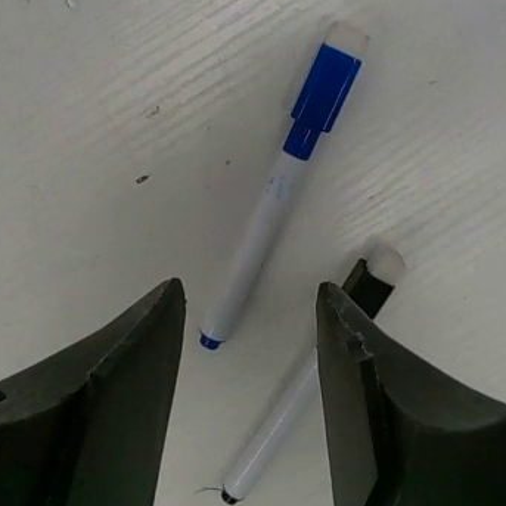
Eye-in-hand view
(1) Which way is the blue cap at (334,73) from the gripper, left or right?
Solution: right
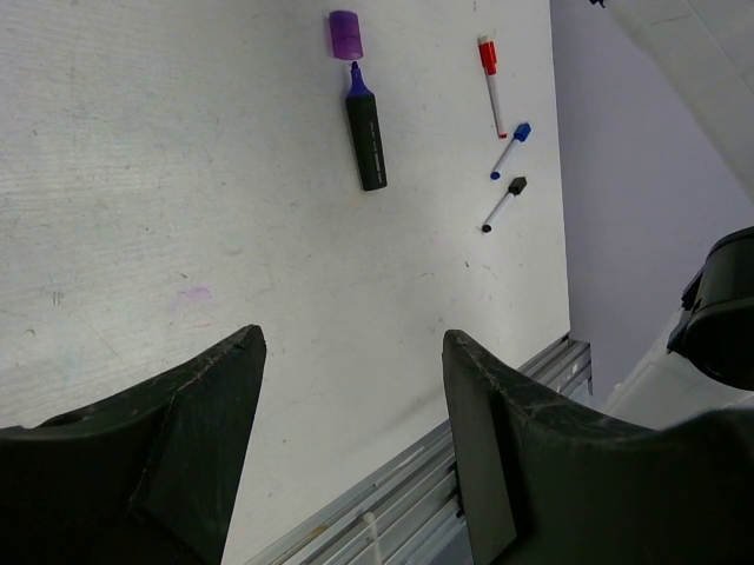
(2) Which way is the purple cap from the gripper, left or right?
Solution: left
